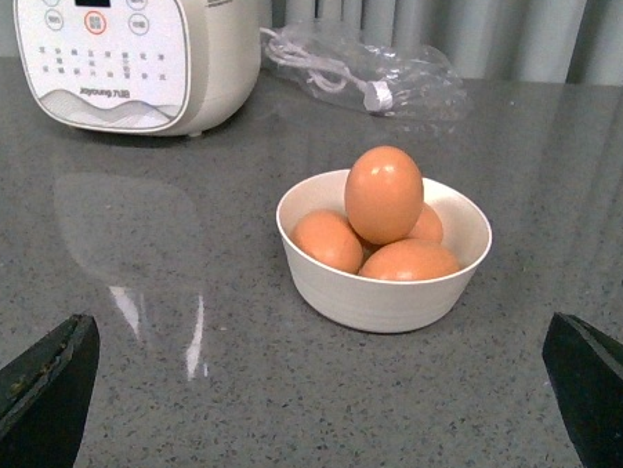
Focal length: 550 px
**Question:** How much extra distance from the camera does the point at <565, 22> have compared with the point at <163, 240>, in cm?
**Answer:** 30.2 centimetres.

**Question:** How much extra distance from the camera does the point at <69, 279> have compared with the point at <72, 461>, in cm?
**Answer:** 22.9 centimetres.

**Question:** How much extra distance from the camera does the point at <0, 352> have compared with the point at <25, 409>, in cm?
**Answer:** 19.7 centimetres.

**Question:** If I'm looking through this camera, how far away is the point at <187, 122>, in cm?
**Answer:** 46.3 centimetres.

**Question:** If I drew a straight line from the point at <69, 279> to the point at <565, 22>, how long would it be, in cm?
**Answer:** 63.0 centimetres.

